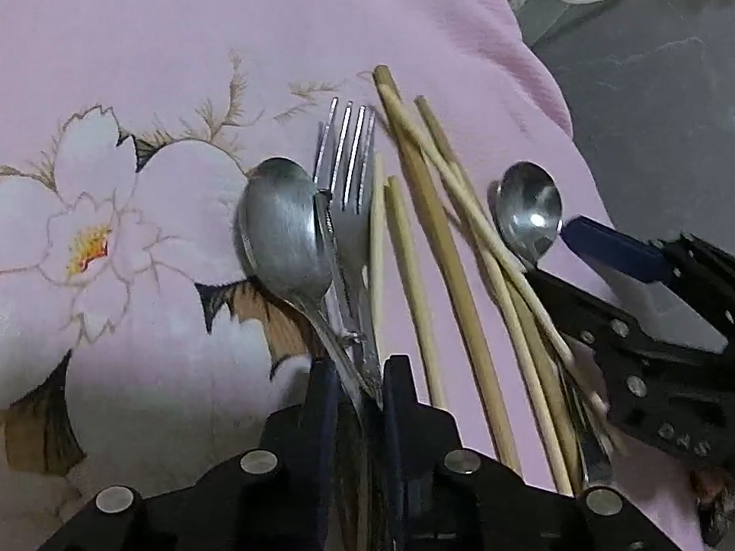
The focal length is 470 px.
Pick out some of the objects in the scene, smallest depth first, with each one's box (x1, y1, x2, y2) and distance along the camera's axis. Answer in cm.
wooden chopstick: [415, 96, 574, 495], 16.3 cm
wooden chopstick: [509, 285, 584, 495], 16.7 cm
wooden chopstick: [385, 177, 449, 411], 16.9 cm
wooden chopstick: [369, 151, 387, 355], 17.3 cm
wooden chopstick: [373, 66, 521, 474], 19.9 cm
wooden chopstick: [374, 67, 606, 417], 20.2 cm

